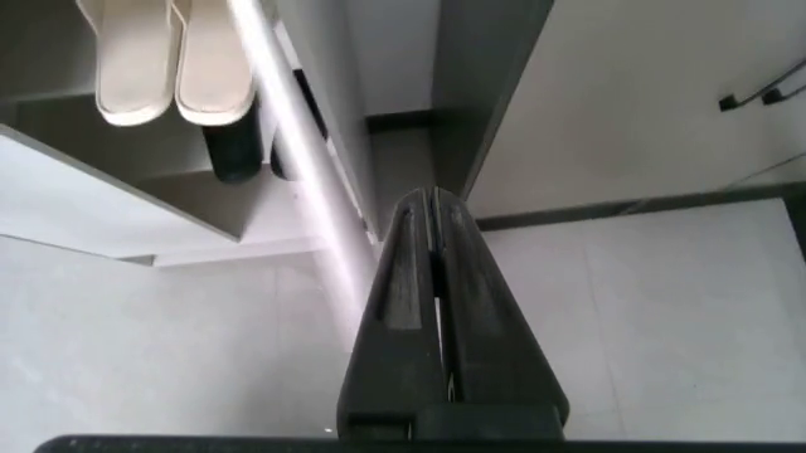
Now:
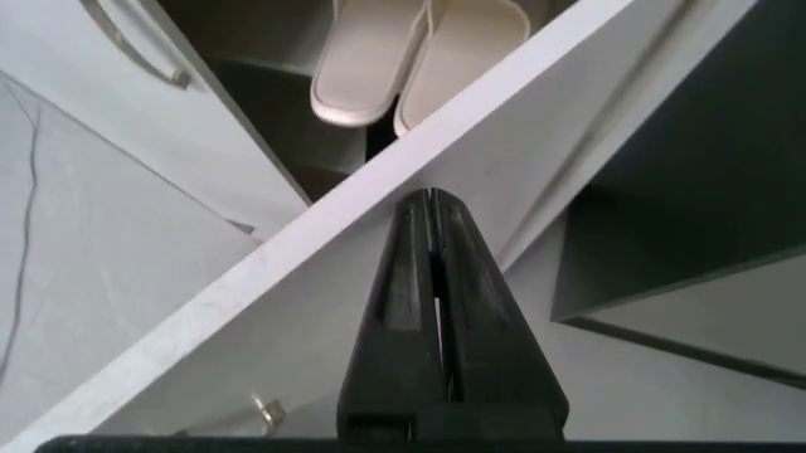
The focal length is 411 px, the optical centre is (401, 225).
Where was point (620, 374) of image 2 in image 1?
[509, 261]
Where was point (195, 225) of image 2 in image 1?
[94, 277]
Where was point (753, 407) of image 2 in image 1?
[611, 247]
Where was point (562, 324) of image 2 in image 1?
hidden
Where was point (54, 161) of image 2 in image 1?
out of view
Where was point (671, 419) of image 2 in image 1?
[557, 281]
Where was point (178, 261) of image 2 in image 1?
[89, 317]
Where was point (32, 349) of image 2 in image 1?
out of view
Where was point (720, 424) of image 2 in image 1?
[593, 270]
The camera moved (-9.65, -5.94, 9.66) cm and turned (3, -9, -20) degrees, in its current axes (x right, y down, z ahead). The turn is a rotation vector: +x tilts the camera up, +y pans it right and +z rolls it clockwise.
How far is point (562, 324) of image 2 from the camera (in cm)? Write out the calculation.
Match in image 1: hidden, so can't triangulate
Depth by eye ≈ 89.8 cm
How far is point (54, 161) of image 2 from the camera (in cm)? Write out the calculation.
Match in image 1: out of view, so can't triangulate
Depth by eye ≈ 121.2 cm
